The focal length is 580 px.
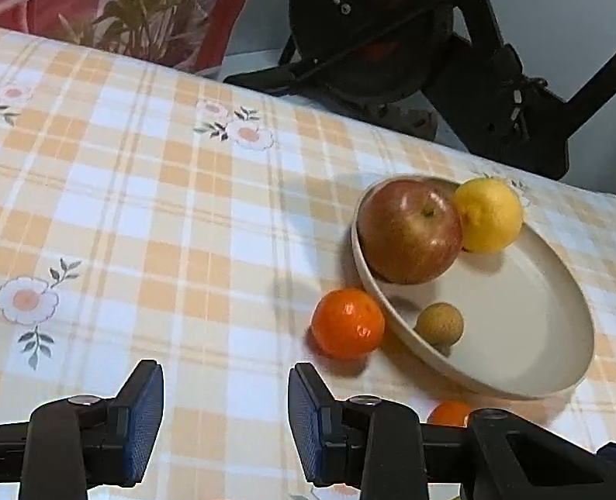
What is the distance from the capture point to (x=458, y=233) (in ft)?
1.142

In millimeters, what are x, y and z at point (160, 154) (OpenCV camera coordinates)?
(-100, -65, 382)

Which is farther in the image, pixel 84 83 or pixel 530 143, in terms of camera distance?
pixel 530 143

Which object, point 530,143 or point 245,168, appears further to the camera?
point 530,143

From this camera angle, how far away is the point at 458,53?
4.266ft

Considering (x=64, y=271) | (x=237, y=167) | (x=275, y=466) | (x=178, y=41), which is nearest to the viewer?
(x=275, y=466)

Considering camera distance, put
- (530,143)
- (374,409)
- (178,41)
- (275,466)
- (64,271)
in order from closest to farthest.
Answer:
(374,409), (275,466), (64,271), (178,41), (530,143)

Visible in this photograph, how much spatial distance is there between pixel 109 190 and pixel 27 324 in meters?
0.114

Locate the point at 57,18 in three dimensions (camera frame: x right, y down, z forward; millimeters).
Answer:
(-326, -311, 678)

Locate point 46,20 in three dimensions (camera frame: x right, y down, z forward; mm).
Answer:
(-334, -303, 662)

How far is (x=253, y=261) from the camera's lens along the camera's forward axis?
0.343 m

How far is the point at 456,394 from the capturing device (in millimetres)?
330

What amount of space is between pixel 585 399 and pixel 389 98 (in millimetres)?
1179

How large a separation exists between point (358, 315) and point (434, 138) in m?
1.345

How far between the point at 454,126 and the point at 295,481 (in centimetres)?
126.6

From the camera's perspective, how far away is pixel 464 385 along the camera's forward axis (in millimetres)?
316

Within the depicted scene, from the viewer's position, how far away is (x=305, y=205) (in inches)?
15.83

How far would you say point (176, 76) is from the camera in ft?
1.550

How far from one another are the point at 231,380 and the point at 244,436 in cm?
3.1

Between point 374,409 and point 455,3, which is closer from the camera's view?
point 374,409

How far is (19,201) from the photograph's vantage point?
304mm

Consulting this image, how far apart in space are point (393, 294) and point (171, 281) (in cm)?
14.0

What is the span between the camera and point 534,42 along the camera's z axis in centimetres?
140.4
